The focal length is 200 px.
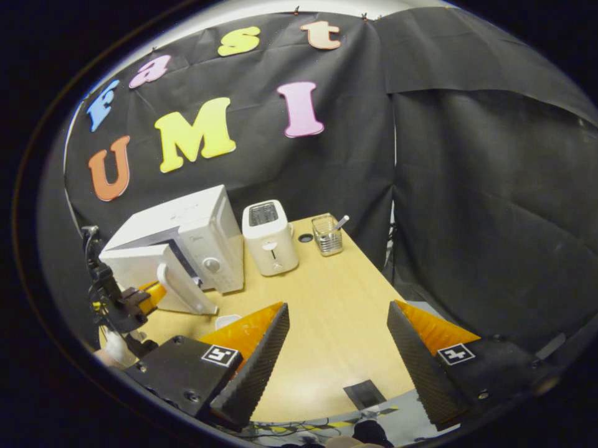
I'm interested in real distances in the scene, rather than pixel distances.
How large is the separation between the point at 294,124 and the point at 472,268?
1.005 meters

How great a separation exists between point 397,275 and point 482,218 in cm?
82.3

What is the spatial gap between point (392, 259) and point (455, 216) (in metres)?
0.676

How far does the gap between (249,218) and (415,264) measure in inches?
35.99

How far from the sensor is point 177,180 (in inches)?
28.69

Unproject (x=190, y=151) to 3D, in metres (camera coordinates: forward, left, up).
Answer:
(0.698, 0.475, 0.345)

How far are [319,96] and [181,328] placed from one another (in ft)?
3.488

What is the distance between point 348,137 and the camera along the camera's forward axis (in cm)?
79.8

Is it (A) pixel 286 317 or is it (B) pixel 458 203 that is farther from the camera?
(B) pixel 458 203

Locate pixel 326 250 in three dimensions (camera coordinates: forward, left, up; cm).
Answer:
(60.0, -8.3, -9.3)

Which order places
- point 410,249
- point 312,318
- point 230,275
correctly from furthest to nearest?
1. point 410,249
2. point 230,275
3. point 312,318

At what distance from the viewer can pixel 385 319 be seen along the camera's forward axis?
0.353 metres

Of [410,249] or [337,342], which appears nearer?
[337,342]

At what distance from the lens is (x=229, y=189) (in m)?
0.801

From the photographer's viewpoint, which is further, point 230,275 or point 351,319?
point 230,275

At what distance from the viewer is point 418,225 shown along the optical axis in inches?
32.67

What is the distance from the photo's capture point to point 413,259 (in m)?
0.953

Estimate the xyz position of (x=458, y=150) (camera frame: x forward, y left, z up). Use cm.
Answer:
(47.5, -53.9, 30.3)

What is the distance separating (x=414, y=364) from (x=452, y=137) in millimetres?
763

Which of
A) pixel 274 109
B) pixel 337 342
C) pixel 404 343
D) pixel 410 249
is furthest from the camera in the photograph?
pixel 410 249

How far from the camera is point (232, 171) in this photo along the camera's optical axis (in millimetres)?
774

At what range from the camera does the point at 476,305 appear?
523mm

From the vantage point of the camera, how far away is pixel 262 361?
76mm
